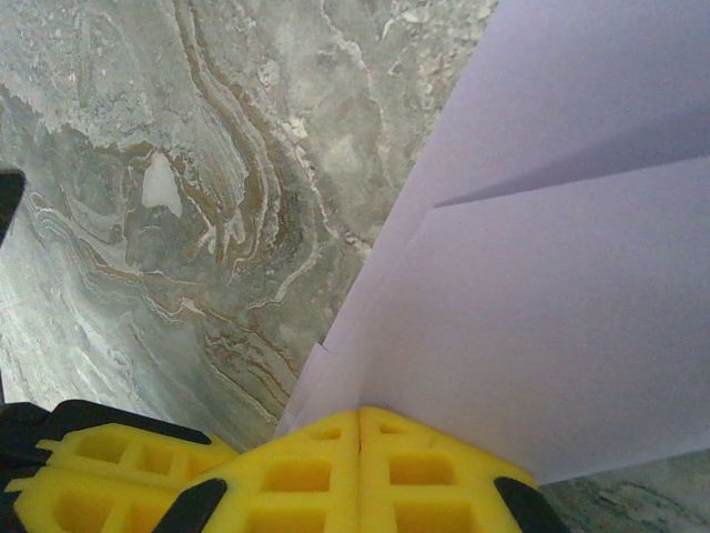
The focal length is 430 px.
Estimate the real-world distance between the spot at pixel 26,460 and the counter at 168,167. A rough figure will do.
8 cm.
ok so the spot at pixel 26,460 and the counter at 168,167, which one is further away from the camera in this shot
The counter at 168,167.
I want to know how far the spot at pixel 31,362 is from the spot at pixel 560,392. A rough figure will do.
25 cm.
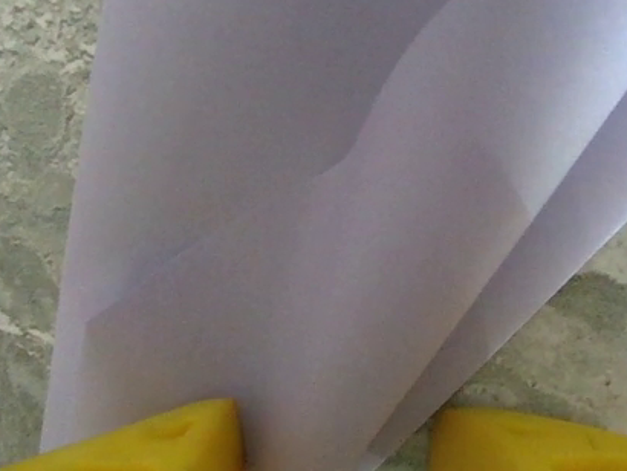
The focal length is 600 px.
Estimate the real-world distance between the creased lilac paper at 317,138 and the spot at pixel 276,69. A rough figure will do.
1 cm.
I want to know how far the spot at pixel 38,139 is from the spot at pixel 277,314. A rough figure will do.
4 cm.
